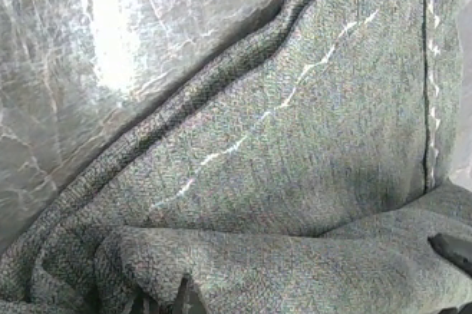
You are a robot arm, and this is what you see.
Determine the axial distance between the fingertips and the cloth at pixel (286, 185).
5.5 cm
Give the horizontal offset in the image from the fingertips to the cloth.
4.1 cm right
